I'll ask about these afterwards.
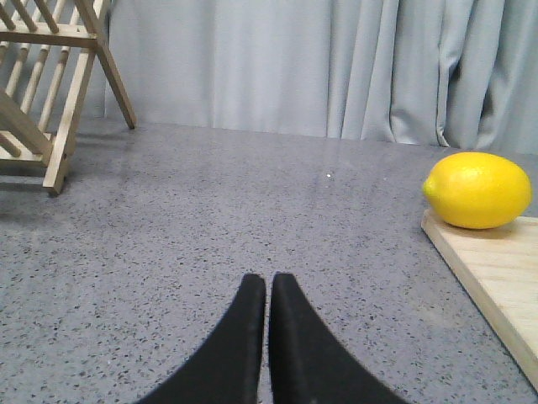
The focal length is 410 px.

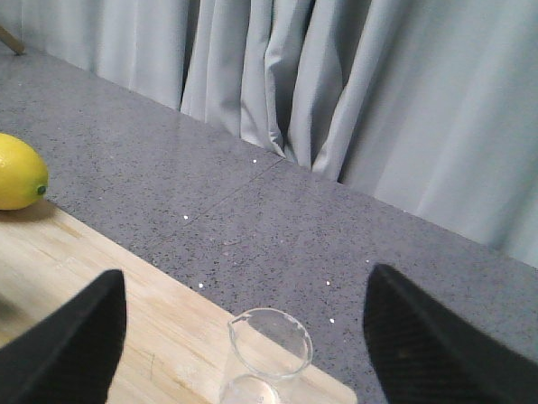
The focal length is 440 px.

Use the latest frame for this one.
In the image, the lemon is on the left.
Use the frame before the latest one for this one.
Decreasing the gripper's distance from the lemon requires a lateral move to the right.
